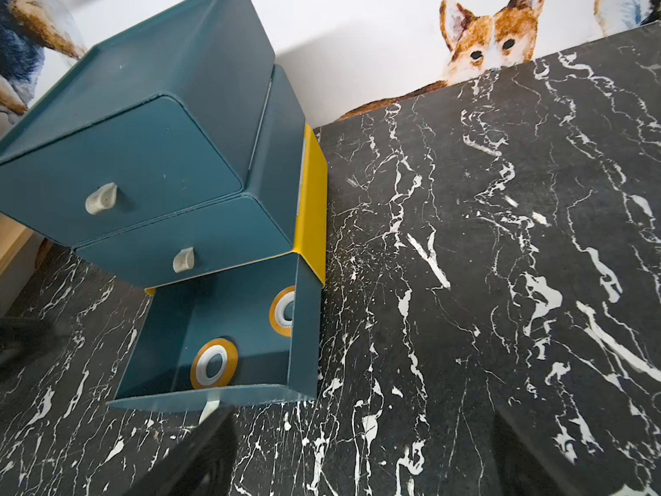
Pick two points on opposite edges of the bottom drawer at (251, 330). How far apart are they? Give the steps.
Real span ≈ 19.7 cm
Edges: (136, 342), (318, 324)
Span in the image = √((318 - 136)² + (342 - 324)²) = 183 px
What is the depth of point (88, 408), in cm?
35.8
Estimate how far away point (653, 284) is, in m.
0.243
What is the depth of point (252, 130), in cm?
24.7
